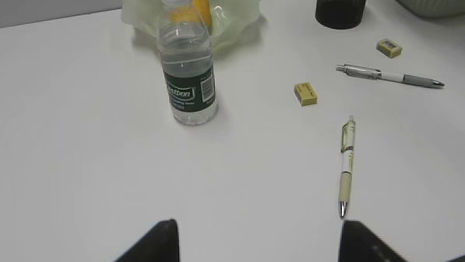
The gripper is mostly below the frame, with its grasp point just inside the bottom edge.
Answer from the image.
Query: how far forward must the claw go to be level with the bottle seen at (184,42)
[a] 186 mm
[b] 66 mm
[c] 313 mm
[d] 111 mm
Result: [c]
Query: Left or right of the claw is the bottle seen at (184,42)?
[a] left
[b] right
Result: [a]
